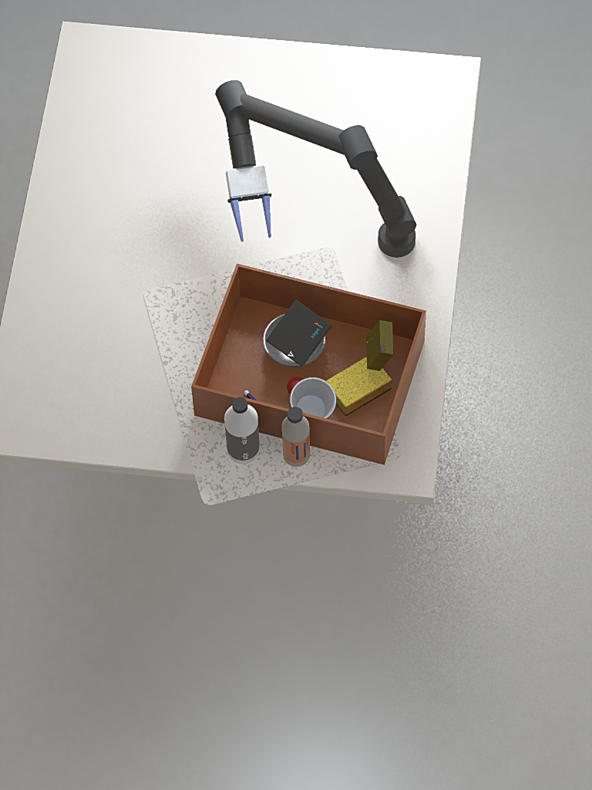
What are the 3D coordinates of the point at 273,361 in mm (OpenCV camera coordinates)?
(-46, -69, 5373)

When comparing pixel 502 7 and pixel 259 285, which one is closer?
pixel 259 285

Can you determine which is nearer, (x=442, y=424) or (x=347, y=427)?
(x=347, y=427)

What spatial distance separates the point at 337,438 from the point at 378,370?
185 mm

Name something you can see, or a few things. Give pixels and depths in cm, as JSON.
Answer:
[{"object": "sponge", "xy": [358, 386], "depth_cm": 529.6}]

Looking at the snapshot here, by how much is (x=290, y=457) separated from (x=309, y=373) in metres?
0.218

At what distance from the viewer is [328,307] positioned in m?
5.382

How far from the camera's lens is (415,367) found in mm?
5348

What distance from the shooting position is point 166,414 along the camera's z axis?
5.322m

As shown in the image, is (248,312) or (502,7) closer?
(248,312)

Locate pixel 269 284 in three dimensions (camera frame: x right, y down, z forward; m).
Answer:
(-0.054, -0.226, 5.373)

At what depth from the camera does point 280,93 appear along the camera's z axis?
5.707 metres

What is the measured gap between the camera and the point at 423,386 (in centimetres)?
534.4

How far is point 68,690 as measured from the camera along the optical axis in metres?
5.887

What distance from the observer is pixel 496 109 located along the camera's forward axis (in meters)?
6.644

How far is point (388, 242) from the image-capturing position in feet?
17.956

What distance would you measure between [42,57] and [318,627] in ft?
5.745

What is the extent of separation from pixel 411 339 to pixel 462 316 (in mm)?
971
